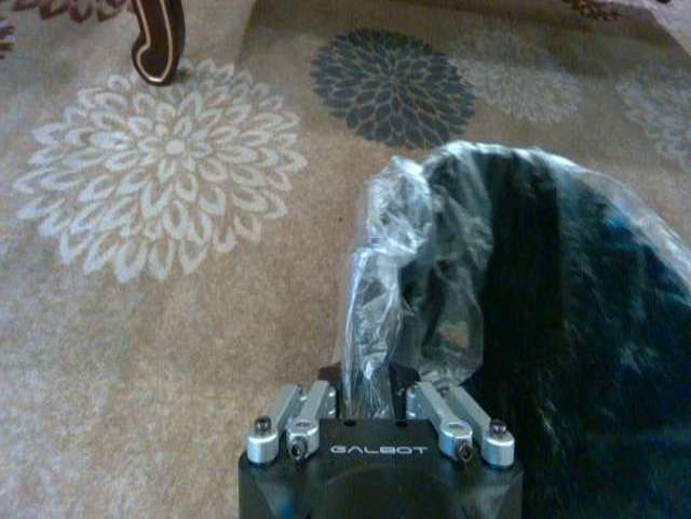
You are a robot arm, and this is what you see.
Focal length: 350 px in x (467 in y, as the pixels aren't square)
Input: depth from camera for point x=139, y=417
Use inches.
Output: Looking through the camera, point x=139, y=417 is about 15.9 inches away.
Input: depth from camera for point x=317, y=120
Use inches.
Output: Looking through the camera, point x=317, y=120 is about 27.7 inches away.
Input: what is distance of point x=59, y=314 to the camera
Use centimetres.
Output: The distance between the lens and point x=59, y=314 is 45.3 centimetres.
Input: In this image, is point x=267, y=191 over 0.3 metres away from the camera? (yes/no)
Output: yes
